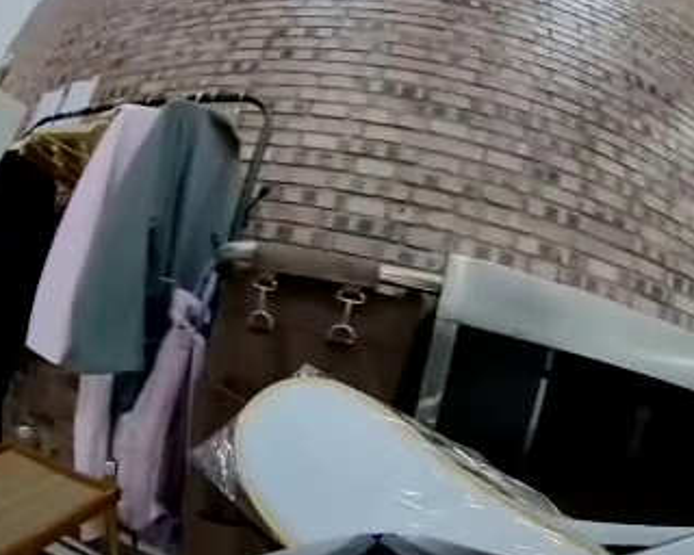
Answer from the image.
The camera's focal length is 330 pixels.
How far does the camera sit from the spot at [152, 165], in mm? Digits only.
539

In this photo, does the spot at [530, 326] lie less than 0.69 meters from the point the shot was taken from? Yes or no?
yes

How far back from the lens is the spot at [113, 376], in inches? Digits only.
23.7

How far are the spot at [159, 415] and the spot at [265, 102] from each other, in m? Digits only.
0.765

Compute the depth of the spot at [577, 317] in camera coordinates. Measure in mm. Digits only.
355

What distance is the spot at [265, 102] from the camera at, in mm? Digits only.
837

